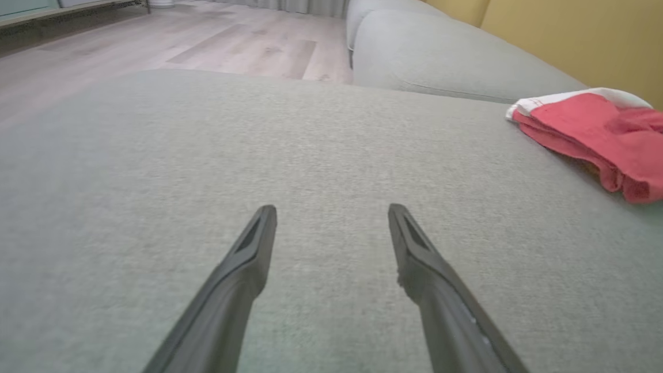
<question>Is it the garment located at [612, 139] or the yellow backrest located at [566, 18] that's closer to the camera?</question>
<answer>The garment</answer>
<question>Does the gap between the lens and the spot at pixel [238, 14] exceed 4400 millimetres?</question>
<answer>No</answer>
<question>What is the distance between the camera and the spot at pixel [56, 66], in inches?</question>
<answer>50.4 inches</answer>
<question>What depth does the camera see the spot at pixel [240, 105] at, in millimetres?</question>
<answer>294 millimetres</answer>
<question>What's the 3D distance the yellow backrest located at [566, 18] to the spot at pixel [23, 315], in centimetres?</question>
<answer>130.7 centimetres</answer>
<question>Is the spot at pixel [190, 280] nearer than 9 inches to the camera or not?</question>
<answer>Yes</answer>
